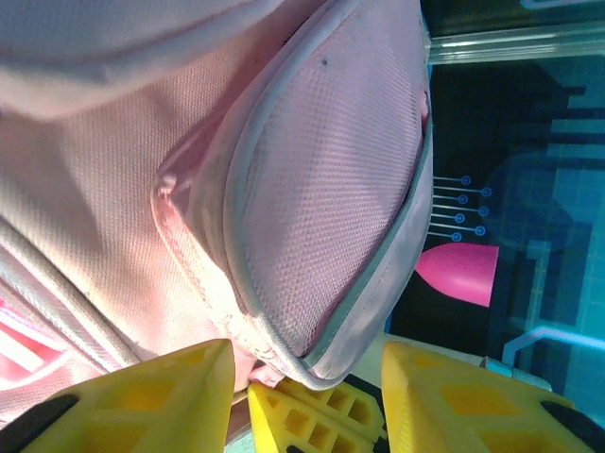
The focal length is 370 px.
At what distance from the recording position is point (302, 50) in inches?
4.46

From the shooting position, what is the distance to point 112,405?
0.06 m

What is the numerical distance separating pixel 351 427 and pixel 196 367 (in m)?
0.12

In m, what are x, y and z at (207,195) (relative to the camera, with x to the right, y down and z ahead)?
(-0.026, -0.008, 0.102)

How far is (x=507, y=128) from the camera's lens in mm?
678

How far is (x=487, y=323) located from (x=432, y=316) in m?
0.10

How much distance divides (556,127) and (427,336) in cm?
44.7

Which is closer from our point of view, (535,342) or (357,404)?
(357,404)

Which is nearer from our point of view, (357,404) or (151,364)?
(151,364)

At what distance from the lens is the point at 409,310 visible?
743mm

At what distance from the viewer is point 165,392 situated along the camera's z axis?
0.229 ft

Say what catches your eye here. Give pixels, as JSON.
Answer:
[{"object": "pocket", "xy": [331, 189]}]

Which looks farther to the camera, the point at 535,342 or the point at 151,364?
the point at 535,342

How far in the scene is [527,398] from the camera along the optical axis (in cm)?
6.3

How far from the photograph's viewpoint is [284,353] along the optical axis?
118 mm

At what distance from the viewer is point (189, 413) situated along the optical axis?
6.1cm

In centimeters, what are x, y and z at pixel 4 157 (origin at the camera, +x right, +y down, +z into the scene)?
(-7.2, -1.7, 8.8)

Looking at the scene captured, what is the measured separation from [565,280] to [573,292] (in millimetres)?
21
